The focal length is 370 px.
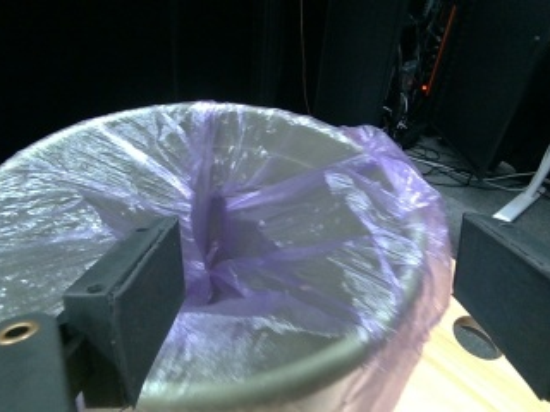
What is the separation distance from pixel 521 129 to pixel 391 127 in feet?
1.831

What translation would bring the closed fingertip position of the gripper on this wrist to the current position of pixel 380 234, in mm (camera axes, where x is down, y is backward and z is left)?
(6, -48, -34)

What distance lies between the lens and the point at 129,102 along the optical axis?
54.27 inches

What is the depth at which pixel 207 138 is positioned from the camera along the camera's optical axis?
25.8 cm

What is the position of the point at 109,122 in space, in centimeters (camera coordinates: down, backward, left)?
(-5.1, -23.2, 10.2)

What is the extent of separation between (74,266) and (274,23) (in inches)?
58.95

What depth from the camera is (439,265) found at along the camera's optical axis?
0.156m

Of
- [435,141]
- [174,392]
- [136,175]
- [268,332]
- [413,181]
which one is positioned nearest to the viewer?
[174,392]

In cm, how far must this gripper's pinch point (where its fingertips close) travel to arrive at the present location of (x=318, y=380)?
4.7

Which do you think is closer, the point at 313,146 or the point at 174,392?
the point at 174,392

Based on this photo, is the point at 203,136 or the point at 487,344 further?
the point at 487,344

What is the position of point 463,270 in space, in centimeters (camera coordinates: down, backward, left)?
(1.6, -9.2, -4.7)

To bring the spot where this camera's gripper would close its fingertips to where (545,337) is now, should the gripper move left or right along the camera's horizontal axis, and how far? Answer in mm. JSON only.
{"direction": "right", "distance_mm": 37}

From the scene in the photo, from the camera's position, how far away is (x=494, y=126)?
59.93 inches

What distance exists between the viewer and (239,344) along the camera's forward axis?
0.118 m

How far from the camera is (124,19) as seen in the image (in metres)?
1.215

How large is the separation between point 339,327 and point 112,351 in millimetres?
81

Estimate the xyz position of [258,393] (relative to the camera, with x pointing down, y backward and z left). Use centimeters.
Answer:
(5.5, -10.8, 0.5)

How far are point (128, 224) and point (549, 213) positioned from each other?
1.952 meters

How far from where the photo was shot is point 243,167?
26.1cm

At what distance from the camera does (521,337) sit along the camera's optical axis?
0.073m

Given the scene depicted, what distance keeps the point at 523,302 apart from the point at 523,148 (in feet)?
6.569

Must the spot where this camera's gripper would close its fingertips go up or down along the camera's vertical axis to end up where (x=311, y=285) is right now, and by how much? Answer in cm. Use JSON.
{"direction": "down", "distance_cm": 2.6}

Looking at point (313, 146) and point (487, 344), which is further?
point (487, 344)

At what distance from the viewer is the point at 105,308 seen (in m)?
0.063

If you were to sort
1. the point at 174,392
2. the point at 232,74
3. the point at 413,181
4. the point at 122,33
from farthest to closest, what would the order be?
the point at 232,74, the point at 122,33, the point at 413,181, the point at 174,392

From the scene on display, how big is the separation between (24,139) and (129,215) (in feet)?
4.211
